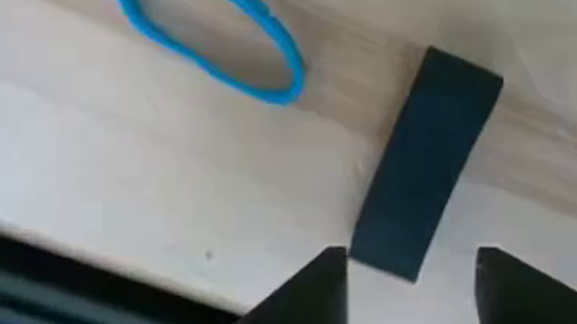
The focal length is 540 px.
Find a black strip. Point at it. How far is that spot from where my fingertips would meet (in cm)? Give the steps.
Where the fingertips would meet: pixel (419, 273), depth ≈ 10.9 cm
Black strip: pixel (423, 161), depth ≈ 13.3 cm
Ahead = object depth - fingertip depth = 13.3 - 10.9 = 2.4 cm
Right of the fingertips ≈ 0.3 cm
Down from the fingertips ≈ -2.3 cm
Distance = sqrt(ahead^2 + right^2 + down^2) = sqrt(2.4^2 + 0.3^2 + (-2.3)^2) = 3.3 cm
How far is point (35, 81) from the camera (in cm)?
13.0
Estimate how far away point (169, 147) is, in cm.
13.7
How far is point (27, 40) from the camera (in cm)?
12.6
